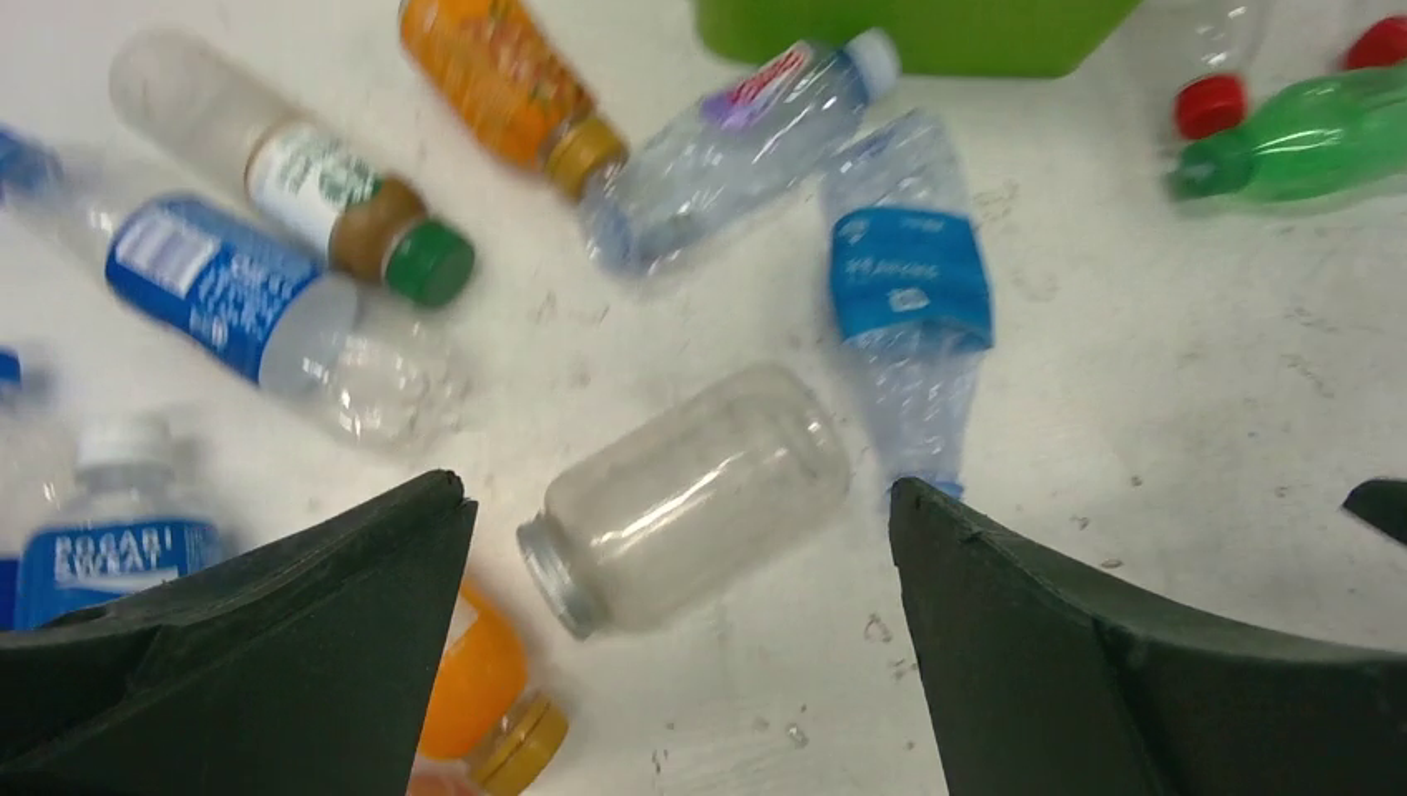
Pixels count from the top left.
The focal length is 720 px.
With columns numbered from the left edge, is the column shift that would bring the red cap at [1208, 108] to the centre positive or negative?
Answer:
negative
Someone sees this photo directly on a screen. Which half, left or right, should they look at to find the green bottle at [1321, 141]?
Answer:
right
